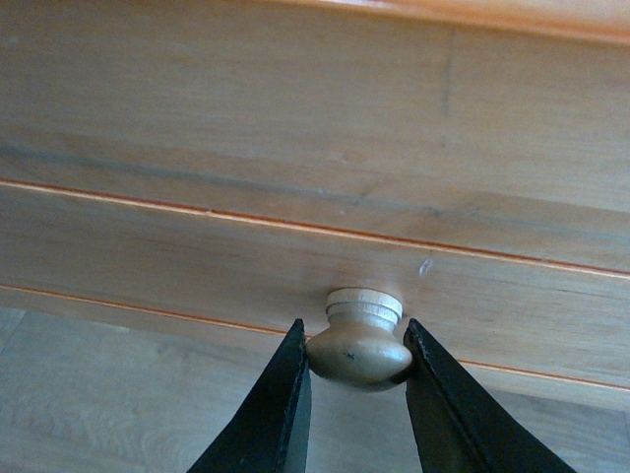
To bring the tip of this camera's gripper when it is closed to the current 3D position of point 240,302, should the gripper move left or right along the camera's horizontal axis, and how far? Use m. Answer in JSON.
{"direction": "left", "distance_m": 0.029}

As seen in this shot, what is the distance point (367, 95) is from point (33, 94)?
5.8 cm

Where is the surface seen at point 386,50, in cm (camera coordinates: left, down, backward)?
(-1.0, -2.6, -5.3)

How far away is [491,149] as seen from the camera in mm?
62

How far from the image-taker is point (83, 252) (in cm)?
9.9

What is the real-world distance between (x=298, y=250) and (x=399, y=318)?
0.103ft

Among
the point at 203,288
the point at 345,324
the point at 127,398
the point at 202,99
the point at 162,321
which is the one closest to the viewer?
the point at 202,99

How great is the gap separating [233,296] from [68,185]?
0.050 m

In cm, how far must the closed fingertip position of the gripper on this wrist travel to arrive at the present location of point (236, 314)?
4.1

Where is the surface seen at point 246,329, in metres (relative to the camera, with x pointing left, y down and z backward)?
(0.024, 0.030, -0.135)

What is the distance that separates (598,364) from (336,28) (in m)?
0.119

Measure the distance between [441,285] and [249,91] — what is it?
5.6cm

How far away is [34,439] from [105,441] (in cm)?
6.9

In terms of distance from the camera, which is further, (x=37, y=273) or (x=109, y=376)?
(x=109, y=376)

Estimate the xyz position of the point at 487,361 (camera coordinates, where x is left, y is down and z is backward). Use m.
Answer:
(-0.055, 0.038, -0.124)

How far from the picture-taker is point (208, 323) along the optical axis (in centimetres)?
13.9

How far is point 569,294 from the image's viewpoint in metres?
0.080

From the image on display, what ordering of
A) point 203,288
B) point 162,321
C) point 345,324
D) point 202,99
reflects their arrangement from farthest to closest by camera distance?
point 162,321 > point 203,288 > point 345,324 > point 202,99

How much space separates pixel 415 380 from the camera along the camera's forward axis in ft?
0.265

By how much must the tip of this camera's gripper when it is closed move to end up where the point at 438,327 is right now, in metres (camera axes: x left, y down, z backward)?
(-0.025, 0.001, -0.005)

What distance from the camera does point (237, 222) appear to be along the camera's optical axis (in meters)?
0.076

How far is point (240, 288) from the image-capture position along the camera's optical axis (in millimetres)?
103

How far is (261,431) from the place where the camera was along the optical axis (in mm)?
63

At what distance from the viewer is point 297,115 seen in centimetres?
6.3

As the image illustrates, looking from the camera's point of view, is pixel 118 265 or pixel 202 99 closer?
pixel 202 99

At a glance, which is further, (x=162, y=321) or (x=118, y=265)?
(x=162, y=321)

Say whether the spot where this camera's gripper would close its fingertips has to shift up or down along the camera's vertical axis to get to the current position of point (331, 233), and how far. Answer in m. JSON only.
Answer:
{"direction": "up", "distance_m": 0.024}
